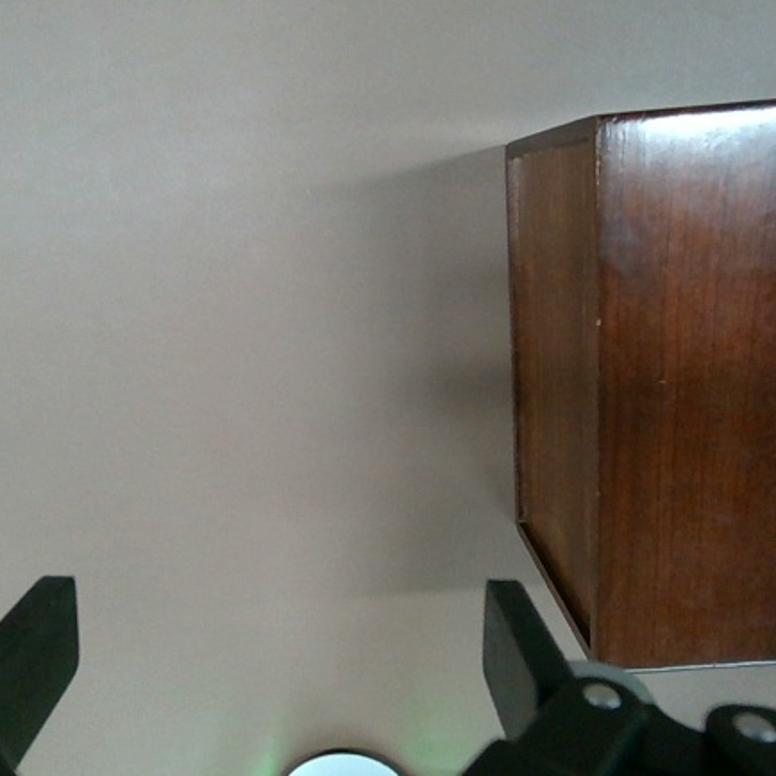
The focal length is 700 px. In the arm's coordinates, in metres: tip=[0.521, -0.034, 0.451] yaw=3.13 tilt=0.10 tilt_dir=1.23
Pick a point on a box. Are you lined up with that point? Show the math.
Box: pixel (712, 385)
Spot straight below the gripper: (328, 333)
Gap right in the image ≈ 0.228 m
Gap up in the image ≈ -0.003 m
Image right, in the arm's axes = (cos(yaw), sin(yaw)) = (cos(3.13), sin(3.13)) = (-1.000, 0.012)
Image up, in the arm's axes = (-sin(yaw), cos(yaw)) = (-0.012, -1.000)
Move = gap right × image right + gap up × image up = 0.228 × (-1.000, 0.012) + (-0.003) × (-0.012, -1.000) = (-0.228, 0.006) m
Goal = tip + move = (0.521, -0.034) + (-0.228, 0.006) = (0.293, -0.028) m
Distance to move = √((-0.228)² + 0.006²) = 0.228 m
Lined up (within 0.02 m)? 0.228 ≥ 0.02, so no
